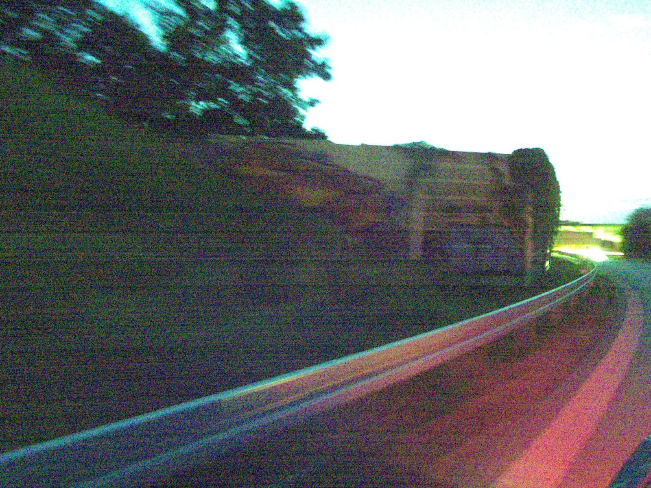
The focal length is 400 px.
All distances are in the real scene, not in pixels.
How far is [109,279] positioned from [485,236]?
36.9ft

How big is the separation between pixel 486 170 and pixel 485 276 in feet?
10.8

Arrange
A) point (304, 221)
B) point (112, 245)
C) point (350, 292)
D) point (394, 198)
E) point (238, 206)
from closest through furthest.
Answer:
point (112, 245), point (350, 292), point (238, 206), point (304, 221), point (394, 198)

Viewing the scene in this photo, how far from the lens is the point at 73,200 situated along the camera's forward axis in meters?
6.13

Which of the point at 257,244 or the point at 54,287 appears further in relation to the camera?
the point at 257,244

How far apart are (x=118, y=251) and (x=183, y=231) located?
1.33m

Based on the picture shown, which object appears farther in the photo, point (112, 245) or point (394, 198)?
point (394, 198)

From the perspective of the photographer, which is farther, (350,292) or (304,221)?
(304,221)

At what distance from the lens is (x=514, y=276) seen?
1328 cm

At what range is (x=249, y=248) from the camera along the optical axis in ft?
23.0

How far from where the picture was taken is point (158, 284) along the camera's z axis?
5.41m

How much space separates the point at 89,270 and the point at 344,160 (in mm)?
8435

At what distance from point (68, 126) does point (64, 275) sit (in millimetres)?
5195

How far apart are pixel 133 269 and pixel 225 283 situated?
3.87 feet

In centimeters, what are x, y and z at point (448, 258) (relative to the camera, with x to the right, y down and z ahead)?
(392, 43, 1284)

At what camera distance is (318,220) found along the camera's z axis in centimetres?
1054

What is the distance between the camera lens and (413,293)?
8.14m

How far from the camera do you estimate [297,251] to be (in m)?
7.04

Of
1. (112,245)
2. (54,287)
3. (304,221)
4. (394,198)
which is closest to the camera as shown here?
(54,287)

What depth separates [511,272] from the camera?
1326cm

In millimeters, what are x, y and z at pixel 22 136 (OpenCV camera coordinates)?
(-5310, -1824, 7176)

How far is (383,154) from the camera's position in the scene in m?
12.3

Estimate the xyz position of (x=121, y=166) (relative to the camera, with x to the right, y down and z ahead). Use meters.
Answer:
(-3.54, -1.30, 7.07)
